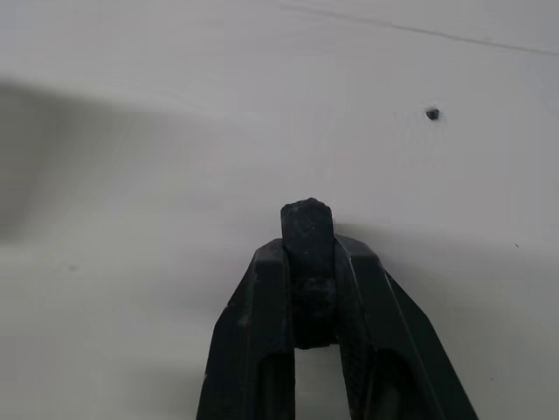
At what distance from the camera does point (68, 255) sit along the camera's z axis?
0.124 metres

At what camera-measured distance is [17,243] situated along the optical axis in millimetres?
125

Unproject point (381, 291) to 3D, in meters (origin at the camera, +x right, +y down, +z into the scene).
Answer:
(0.021, 0.016, 0.068)

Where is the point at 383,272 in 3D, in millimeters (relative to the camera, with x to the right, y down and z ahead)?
(23, 13, 72)

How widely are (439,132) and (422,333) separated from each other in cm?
11.5

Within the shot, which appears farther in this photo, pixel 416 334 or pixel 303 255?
pixel 303 255

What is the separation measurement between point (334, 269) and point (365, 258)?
1.1cm

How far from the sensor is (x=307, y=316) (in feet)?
0.269

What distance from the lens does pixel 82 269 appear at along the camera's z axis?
0.121 metres

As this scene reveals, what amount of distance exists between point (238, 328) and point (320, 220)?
37 millimetres

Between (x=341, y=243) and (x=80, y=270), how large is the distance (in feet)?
0.307

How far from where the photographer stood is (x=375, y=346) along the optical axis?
0.060m

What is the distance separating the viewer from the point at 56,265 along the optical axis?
12.3 cm

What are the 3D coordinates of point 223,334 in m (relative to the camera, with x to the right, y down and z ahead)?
(-0.010, 0.023, 0.065)

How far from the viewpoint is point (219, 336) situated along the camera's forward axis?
6.5 cm

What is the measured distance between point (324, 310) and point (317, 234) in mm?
19

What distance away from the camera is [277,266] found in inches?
2.99

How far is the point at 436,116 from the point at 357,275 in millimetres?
116

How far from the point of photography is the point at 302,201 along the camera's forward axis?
9.6 centimetres
